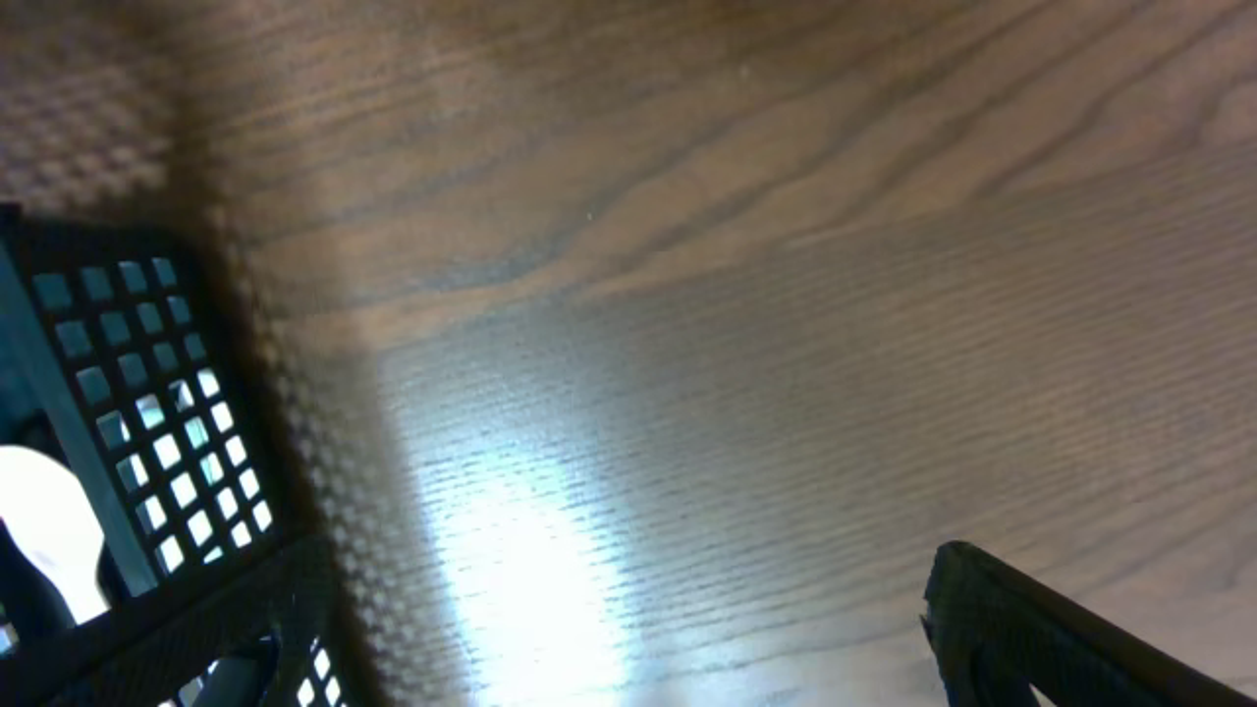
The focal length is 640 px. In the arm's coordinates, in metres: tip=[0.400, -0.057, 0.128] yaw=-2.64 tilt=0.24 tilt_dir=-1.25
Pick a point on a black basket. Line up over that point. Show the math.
Black basket: at (114, 325)
Where the gripper would land: (607, 372)
Gap right in the picture ≈ -0.133 m
Gap up in the picture ≈ 0.027 m
Picture right, in the arm's axes = (cos(yaw), sin(yaw)) = (cos(-2.64), sin(-2.64)) = (-0.877, -0.481)
Picture up, in the arm's axes = (-sin(yaw), cos(yaw)) = (0.481, -0.877)
Move = gap right * picture right + gap up * picture up = -0.133 * (-0.877, -0.481) + 0.027 * (0.481, -0.877) = (0.130, 0.040) m
Target = tip + move = (0.400, -0.057) + (0.130, 0.040) = (0.530, -0.017) m
Distance to move = sqrt(0.130^2 + 0.040^2) = 0.136 m
Lined up to begin with (within 0.02 m)? 0.136 >= 0.02, so no
